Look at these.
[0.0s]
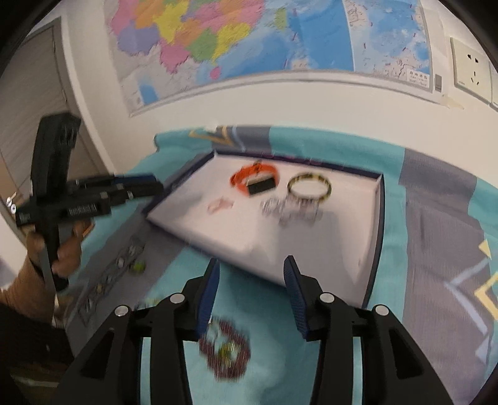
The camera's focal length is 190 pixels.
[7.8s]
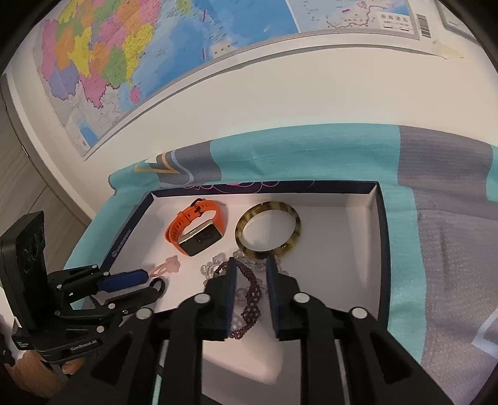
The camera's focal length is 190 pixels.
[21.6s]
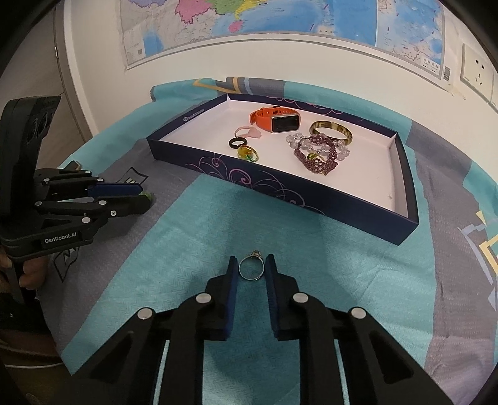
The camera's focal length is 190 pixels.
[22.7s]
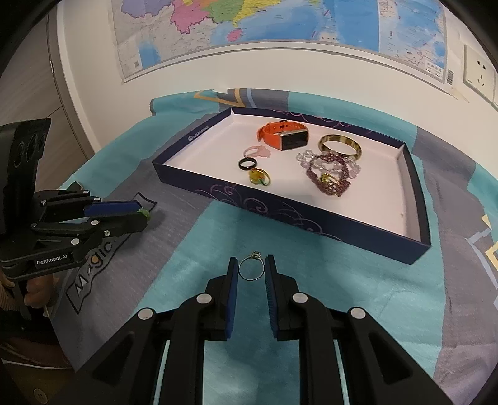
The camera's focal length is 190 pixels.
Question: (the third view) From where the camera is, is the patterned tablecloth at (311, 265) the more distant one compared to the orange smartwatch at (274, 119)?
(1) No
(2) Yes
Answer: (1)

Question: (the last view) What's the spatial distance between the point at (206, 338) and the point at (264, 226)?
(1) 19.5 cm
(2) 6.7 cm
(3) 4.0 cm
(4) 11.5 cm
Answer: (4)

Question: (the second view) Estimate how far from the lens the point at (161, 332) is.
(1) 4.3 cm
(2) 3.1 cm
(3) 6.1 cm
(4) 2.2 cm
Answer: (3)

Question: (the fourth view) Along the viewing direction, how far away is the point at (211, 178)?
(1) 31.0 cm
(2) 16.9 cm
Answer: (2)

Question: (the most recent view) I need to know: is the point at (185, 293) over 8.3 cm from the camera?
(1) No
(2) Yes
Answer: (2)

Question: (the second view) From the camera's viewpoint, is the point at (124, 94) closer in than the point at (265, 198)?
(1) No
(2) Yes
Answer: (1)

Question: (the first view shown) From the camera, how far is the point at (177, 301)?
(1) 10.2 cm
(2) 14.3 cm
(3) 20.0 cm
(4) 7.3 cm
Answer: (4)

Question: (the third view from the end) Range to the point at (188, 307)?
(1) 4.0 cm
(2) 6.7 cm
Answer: (2)

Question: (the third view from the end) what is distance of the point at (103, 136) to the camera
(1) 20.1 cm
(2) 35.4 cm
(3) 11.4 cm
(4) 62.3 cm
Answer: (2)

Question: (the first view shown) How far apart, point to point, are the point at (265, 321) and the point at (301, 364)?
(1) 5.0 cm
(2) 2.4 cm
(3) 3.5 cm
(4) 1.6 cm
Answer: (1)

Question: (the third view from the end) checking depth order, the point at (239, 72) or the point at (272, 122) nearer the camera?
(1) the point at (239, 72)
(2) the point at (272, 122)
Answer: (1)

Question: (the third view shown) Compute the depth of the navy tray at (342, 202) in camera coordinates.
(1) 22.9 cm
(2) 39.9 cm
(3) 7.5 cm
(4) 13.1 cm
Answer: (4)

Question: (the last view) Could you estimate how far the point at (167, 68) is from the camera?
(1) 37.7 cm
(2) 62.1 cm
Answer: (1)

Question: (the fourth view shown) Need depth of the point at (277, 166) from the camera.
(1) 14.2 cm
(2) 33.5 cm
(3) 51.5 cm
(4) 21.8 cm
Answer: (4)

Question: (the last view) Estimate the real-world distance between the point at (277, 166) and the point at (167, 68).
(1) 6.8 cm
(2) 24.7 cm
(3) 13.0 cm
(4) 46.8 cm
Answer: (4)

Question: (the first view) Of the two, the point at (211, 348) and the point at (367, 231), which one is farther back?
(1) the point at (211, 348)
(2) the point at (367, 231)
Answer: (2)

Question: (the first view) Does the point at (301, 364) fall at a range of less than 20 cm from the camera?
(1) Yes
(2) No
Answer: (1)

